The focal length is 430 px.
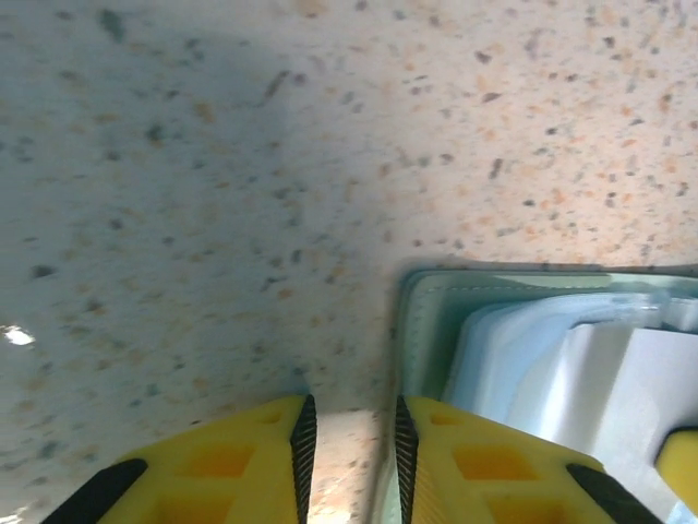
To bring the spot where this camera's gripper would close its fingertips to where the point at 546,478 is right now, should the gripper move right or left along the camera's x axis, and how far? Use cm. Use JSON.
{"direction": "right", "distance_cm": 2.6}

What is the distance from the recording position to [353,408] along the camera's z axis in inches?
3.83

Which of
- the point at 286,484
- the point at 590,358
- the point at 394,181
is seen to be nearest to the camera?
the point at 286,484

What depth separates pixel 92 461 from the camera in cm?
8.1

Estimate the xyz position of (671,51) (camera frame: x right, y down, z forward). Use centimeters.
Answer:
(7.3, -4.7, 9.5)

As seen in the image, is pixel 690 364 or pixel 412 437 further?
pixel 690 364

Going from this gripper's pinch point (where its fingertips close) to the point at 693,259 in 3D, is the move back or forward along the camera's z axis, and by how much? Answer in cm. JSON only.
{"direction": "forward", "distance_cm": 2.6}

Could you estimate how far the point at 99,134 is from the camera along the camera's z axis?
65mm

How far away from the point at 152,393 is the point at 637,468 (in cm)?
13.6

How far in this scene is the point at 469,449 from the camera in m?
0.068

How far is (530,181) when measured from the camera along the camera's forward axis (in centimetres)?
9.3

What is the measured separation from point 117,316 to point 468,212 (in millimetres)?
71

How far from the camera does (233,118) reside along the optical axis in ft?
0.232

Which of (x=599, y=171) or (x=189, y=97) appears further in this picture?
(x=599, y=171)

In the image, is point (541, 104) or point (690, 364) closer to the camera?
point (541, 104)

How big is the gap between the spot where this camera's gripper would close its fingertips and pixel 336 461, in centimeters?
1.6

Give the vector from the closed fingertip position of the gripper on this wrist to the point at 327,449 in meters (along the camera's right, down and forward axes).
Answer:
(-0.006, 0.009, 0.005)

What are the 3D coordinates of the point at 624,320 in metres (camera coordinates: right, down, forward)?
(0.070, 0.015, 0.107)

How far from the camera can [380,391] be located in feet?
0.321

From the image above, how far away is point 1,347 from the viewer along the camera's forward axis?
7.0 cm

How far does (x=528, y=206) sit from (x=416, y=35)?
0.045m

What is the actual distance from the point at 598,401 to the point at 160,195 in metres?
0.116

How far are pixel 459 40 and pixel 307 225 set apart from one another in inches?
1.76

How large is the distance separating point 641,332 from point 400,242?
7.3 centimetres

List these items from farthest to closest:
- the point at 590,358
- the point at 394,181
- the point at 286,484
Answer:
the point at 590,358
the point at 394,181
the point at 286,484

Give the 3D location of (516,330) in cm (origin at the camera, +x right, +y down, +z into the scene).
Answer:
(3.8, 1.5, 9.5)

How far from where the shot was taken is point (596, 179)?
9.9 centimetres
